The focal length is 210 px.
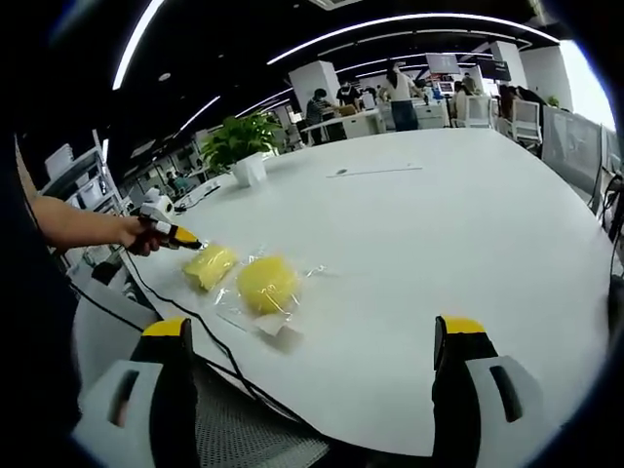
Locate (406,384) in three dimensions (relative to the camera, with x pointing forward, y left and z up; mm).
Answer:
(130, -82, -137)

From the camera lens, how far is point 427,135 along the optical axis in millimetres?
759

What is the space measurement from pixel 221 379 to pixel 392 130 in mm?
3340

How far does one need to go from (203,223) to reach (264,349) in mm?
616

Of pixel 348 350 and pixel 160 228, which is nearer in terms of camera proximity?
pixel 348 350

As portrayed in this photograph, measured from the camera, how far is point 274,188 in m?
0.710

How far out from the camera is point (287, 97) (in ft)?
17.625

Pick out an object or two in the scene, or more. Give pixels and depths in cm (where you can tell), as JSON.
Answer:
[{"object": "potted plant", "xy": [239, 141], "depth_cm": 73.5}, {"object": "white table", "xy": [419, 224], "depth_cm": 30.4}, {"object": "black cable", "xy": [221, 346]}, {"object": "squarish block", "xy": [210, 265], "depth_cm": 33.8}, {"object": "rounder block", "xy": [265, 283], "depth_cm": 24.6}]

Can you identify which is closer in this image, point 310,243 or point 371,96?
point 310,243

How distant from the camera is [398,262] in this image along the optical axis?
10.14 inches

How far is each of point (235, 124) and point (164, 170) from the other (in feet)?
20.630

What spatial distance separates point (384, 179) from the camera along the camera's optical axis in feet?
1.596

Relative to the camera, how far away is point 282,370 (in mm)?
181

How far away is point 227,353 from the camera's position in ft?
0.700

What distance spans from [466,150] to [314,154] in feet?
2.328

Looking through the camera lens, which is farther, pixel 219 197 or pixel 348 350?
pixel 219 197

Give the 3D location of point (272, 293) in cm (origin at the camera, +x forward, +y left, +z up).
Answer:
(24.2, 5.0, -7.9)

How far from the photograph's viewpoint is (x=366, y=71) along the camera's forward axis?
517.6cm
